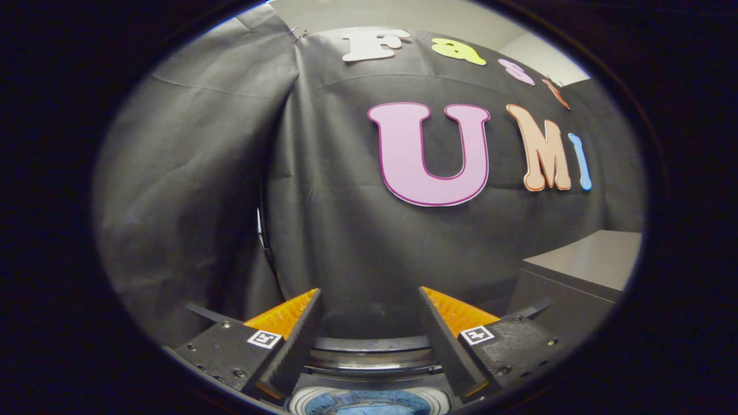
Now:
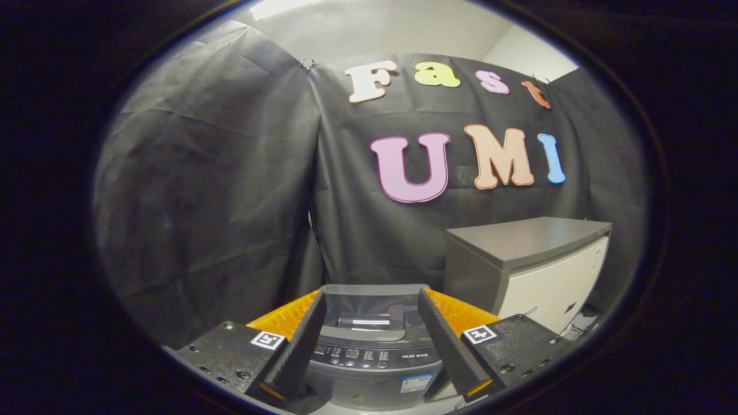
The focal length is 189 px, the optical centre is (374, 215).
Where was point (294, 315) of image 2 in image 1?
on the gripper
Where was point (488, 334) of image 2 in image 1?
on the gripper
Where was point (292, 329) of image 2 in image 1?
on the gripper
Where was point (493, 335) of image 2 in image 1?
on the gripper
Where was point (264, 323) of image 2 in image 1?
on the gripper
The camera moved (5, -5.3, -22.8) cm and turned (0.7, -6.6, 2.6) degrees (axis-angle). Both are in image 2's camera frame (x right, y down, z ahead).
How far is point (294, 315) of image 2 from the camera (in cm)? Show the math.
Match in image 1: it moves with the camera, so can't triangulate
Depth ≈ 9.9 cm
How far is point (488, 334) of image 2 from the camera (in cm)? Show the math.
Match in image 1: it moves with the camera, so can't triangulate
Depth ≈ 5.9 cm
